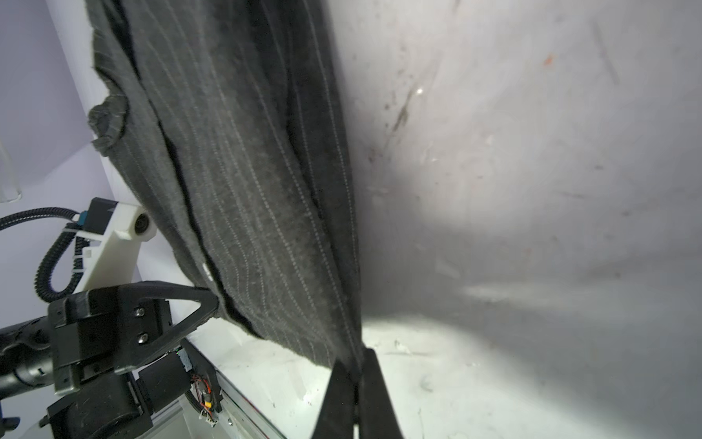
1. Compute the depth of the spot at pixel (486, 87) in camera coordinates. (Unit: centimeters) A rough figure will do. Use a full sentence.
Along the camera's viewing axis, the spot at pixel (486, 87) is 7cm out.
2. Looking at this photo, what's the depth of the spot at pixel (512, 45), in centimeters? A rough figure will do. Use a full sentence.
Relative to the camera, the spot at pixel (512, 45) sits at a depth of 7cm.
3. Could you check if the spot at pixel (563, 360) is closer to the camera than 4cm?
No
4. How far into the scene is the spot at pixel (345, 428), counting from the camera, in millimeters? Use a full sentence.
The spot at pixel (345, 428) lies at roughly 63mm from the camera.
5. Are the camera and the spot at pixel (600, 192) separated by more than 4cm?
Yes
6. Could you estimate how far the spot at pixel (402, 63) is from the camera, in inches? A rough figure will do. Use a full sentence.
In this image, the depth of the spot at pixel (402, 63) is roughly 3in.
